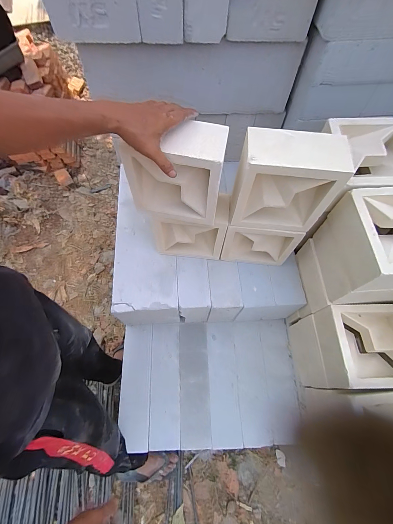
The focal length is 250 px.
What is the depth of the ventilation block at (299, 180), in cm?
55.7
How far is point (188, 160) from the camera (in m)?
0.50
